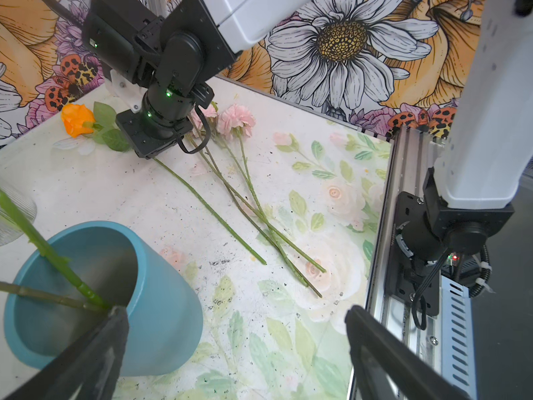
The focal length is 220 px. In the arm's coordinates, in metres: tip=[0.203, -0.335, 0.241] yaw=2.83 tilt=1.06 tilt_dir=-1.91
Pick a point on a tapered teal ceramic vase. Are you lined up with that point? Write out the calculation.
Tapered teal ceramic vase: pixel (164, 312)
Going straight down, the gripper lands at: (229, 344)
Offset right in the picture ≈ -0.047 m
Offset up in the picture ≈ 0.011 m
Picture right, in the arm's axes = (cos(yaw), sin(yaw)) = (cos(2.83), sin(2.83)) = (-0.952, 0.307)
Picture up, in the arm's axes = (-sin(yaw), cos(yaw)) = (-0.307, -0.952)
Move = offset right × picture right + offset up × picture up = -0.047 × (-0.952, 0.307) + 0.011 × (-0.307, -0.952) = (0.041, -0.025) m
Goal = tip + move = (0.203, -0.335) + (0.041, -0.025) = (0.244, -0.360) m
Length of the move = √(0.041² + (-0.025)²) = 0.048 m
Lined up (within 0.02 m)? 0.048 ≥ 0.02, so no
